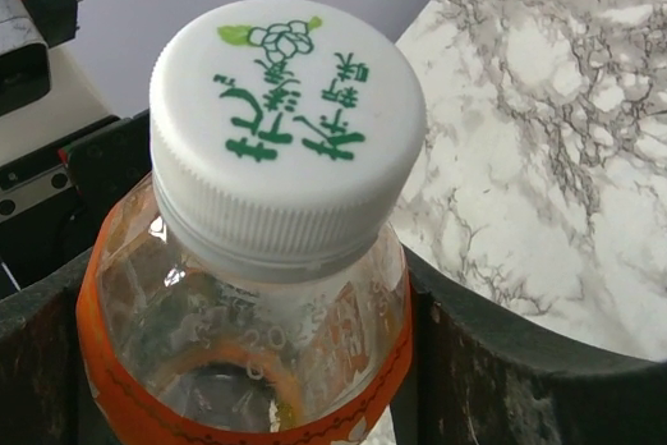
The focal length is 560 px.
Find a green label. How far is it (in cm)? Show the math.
Pixel: (268, 122)
Endpoints: (223, 90), (358, 88)
Apparent size = √((358 - 223)² + (90 - 88)²) = 135 px
Real size ≈ 1.9 cm
Distance = focal length × real size / apparent size = 560 × 1.9 / 135 = 7.9 cm
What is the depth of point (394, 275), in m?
0.10
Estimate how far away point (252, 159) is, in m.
0.07
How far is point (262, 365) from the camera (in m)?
0.09
